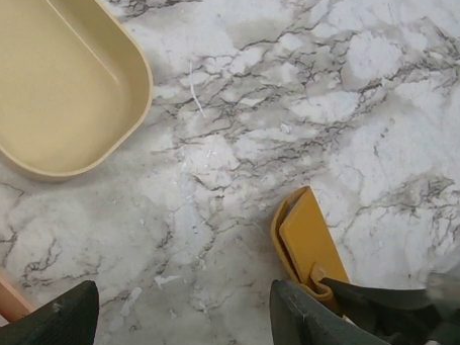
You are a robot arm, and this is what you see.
* **the tan dish at (32, 63) approach depth from the jaw tips:** 177 mm.
* **required lateral move for the tan dish at (32, 63):** Left.
